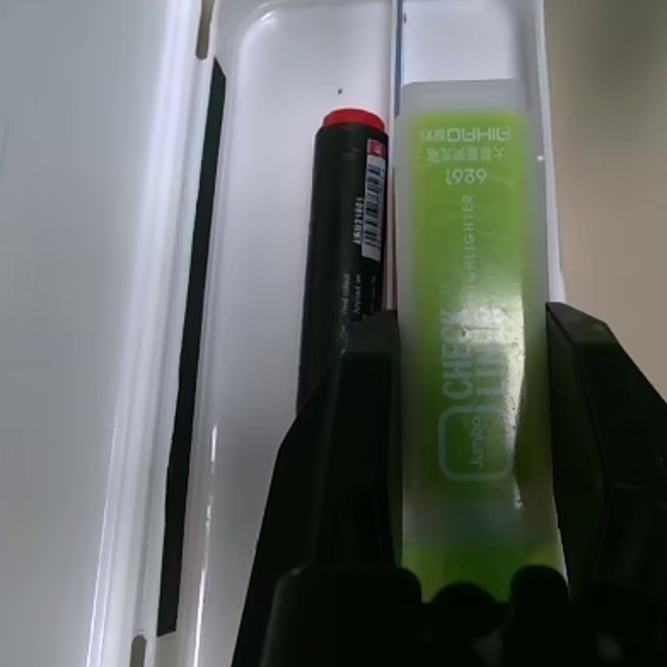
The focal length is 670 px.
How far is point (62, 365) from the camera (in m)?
0.13
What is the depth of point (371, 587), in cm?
6.2
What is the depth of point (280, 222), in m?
0.17
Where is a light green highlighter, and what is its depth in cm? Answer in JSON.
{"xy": [468, 185], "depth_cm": 10.9}
